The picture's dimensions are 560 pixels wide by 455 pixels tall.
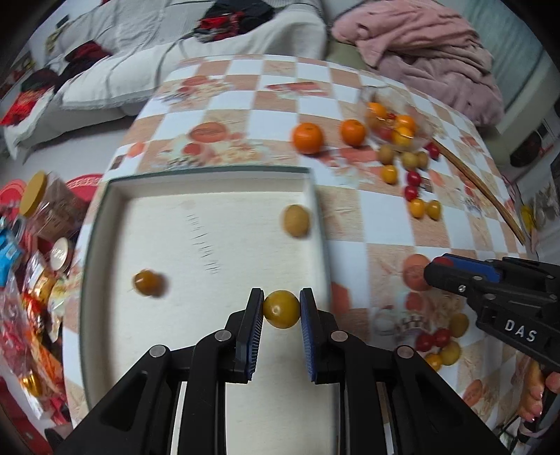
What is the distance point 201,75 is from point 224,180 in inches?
11.57

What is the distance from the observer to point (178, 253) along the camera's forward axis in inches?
7.00

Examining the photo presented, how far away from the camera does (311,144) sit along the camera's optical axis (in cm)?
22.0

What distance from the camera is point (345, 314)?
17.6 centimetres

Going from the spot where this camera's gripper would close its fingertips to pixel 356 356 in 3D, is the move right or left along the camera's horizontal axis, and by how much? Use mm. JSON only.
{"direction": "right", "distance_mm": 27}

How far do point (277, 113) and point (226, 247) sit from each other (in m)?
0.203

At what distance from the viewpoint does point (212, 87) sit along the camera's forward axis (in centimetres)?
28.7

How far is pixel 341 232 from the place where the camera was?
0.676 ft

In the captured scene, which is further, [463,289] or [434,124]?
[434,124]

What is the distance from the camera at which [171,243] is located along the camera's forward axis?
0.181m

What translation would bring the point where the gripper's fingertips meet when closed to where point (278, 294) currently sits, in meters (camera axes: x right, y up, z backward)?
(-0.002, 0.005, 0.016)

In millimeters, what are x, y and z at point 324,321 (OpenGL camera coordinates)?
(19, -38, -93)

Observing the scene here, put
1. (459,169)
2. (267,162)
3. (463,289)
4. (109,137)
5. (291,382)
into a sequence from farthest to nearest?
(109,137), (459,169), (267,162), (291,382), (463,289)

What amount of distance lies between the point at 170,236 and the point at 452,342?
0.309 m

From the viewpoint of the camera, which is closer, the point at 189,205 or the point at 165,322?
the point at 165,322

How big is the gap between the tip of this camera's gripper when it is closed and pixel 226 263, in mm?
69

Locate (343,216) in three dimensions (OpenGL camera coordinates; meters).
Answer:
(0.062, 0.023, -0.213)

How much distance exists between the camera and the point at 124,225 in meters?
0.182

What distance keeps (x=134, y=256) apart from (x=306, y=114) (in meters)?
0.280

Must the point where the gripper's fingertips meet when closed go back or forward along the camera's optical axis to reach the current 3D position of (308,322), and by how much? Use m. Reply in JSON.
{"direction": "back", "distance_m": 0.041}

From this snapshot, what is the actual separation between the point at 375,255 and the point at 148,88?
104.3 cm

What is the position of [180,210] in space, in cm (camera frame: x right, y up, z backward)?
(-10.0, 2.8, -19.4)

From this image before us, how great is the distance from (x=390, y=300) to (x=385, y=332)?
0.031 m

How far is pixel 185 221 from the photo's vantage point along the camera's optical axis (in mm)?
191

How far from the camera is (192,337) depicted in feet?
0.499

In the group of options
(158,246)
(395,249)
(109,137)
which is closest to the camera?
(158,246)

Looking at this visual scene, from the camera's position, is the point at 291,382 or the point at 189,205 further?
the point at 189,205
